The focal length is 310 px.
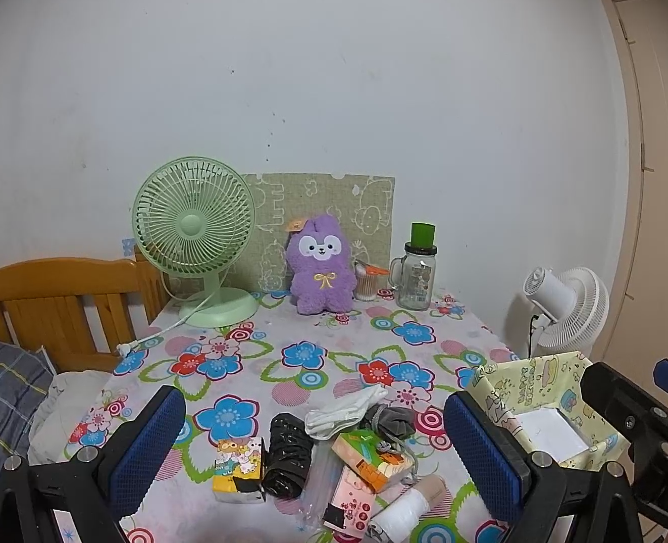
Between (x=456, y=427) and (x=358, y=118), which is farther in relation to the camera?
(x=358, y=118)

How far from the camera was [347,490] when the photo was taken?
23.4 centimetres

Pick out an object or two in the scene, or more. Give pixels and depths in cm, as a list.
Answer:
- crumpled white cloth sock (346, 410): 28.5 cm

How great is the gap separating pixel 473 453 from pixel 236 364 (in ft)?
1.419

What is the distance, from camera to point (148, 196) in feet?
1.435

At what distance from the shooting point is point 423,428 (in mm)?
338

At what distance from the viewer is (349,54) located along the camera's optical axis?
0.610m

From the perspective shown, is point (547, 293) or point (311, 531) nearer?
point (311, 531)

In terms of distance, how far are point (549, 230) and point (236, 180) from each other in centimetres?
92.7

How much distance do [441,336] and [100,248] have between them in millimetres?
837

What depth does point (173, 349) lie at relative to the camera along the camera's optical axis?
1.566 feet

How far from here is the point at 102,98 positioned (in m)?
0.526

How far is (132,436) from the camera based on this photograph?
0.214 ft

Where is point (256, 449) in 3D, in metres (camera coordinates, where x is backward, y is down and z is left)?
(-0.272, 0.180, 0.078)

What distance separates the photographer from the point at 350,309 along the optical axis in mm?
650

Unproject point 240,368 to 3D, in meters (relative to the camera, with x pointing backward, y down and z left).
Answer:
(-0.447, 0.148, 0.144)

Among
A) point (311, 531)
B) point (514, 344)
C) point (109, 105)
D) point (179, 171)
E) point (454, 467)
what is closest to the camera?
point (311, 531)

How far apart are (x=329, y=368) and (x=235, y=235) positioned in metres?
0.270
